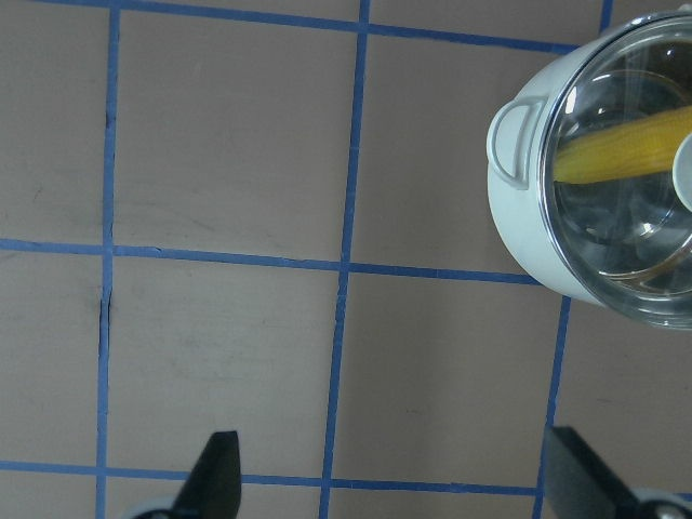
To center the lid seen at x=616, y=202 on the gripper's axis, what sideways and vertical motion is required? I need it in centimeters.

The alignment correction needed for the lid seen at x=616, y=202 in the tool frame is 24.7 cm right and 7.9 cm up.

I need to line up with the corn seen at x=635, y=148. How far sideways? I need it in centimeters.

The lateral offset of the corn seen at x=635, y=148 from the gripper fingertips is 23.4 cm right.

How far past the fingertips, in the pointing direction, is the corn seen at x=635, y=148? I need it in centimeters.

Measured along the approach axis, the fingertips are short of the corn seen at x=635, y=148 by 28.3 cm.

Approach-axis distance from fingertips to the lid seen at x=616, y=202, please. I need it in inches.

The remaining forward travel before the fingers are even with the lid seen at x=616, y=202 is 13.1 in.

